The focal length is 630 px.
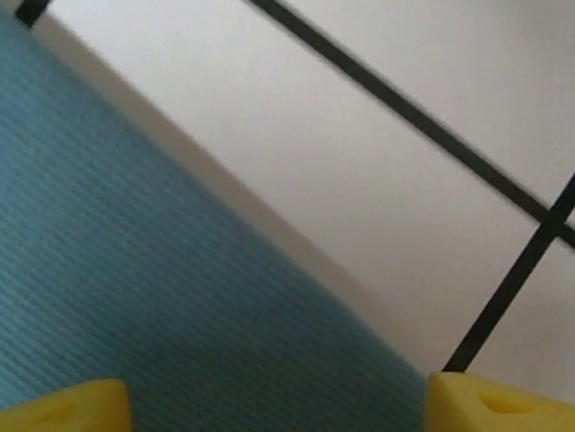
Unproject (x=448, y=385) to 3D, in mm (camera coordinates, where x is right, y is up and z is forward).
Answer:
(21, -22, 86)

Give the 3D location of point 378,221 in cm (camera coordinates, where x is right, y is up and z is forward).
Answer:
(1.7, -0.1, 11.6)

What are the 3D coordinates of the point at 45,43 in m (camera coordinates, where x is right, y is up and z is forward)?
(-0.042, 0.030, 0.104)

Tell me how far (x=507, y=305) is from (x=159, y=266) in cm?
6.5

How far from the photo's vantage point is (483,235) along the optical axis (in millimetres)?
120

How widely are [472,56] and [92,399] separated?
8.8cm

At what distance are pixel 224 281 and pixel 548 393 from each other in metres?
0.07

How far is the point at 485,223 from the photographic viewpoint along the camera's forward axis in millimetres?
120

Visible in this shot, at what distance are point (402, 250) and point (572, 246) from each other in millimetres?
34

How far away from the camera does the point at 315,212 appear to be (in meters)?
0.11

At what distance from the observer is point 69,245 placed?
0.346 feet

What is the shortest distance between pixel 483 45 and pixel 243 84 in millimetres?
46

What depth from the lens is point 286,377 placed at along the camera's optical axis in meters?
0.11

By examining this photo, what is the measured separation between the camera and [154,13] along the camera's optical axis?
0.11m

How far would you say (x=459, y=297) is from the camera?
0.12 meters

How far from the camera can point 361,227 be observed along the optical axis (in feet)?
0.38

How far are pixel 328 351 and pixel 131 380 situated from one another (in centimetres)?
3.4

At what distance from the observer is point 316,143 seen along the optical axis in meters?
0.11
